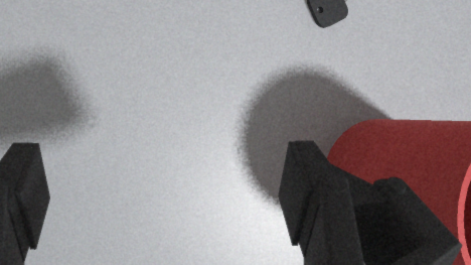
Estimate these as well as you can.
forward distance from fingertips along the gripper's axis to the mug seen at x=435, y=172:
32mm.
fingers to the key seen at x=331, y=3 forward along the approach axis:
141mm.
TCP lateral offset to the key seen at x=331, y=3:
Right 96mm.
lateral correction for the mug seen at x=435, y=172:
Right 110mm.
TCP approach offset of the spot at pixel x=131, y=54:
101mm.
